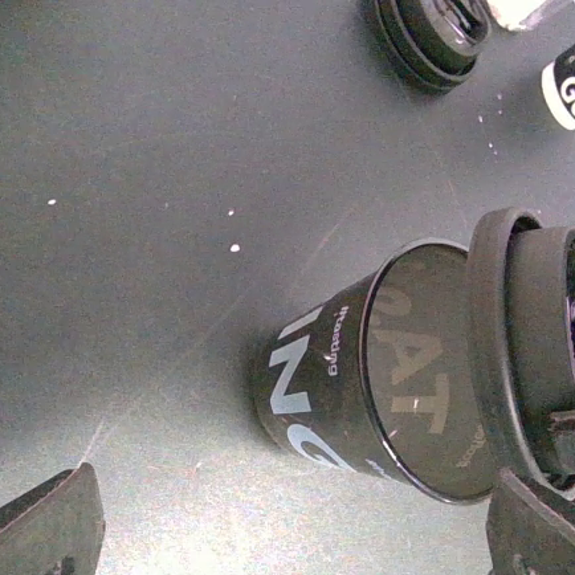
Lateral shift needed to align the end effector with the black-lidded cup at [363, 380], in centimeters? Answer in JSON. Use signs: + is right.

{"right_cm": 1.9}

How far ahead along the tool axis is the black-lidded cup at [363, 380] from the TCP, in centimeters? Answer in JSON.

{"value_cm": 5.7}

